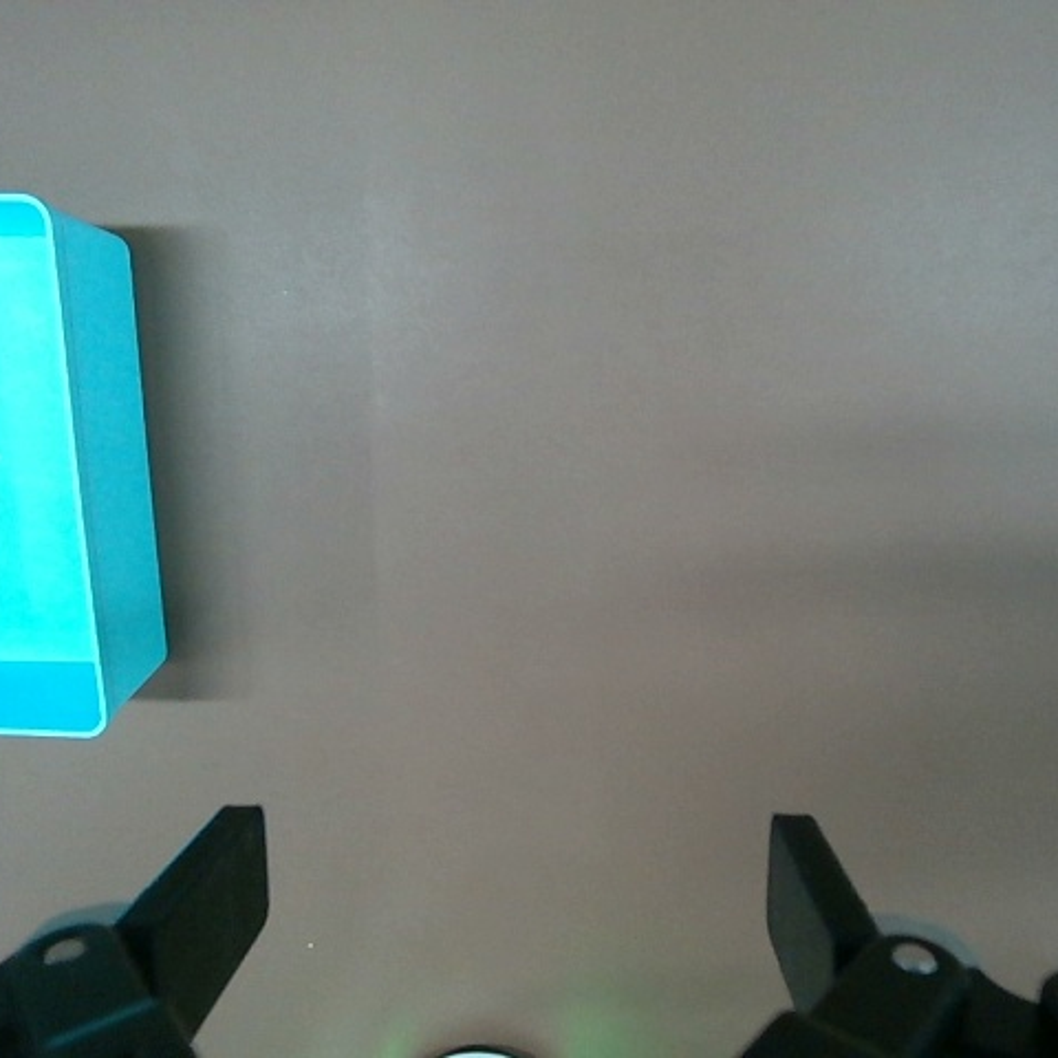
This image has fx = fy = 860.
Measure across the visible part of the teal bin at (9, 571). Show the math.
Real span ~ 32.6 cm
Opposite edges: (13, 195), (13, 732)
Apparent span = 732 - 195 = 537 px
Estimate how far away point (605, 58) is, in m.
0.534
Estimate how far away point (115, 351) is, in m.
0.544
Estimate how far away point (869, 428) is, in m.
0.579
